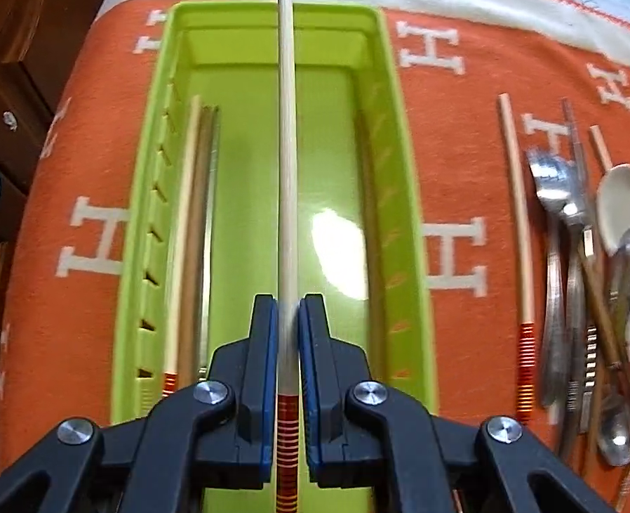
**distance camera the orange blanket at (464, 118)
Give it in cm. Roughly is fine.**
25 cm

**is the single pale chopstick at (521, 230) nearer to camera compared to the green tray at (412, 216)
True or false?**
false

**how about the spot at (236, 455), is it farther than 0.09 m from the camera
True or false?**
false

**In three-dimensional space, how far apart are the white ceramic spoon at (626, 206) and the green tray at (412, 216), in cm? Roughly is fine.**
17 cm

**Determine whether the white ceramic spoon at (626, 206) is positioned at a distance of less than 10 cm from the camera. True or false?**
false

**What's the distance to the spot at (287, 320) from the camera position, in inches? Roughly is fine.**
5 in

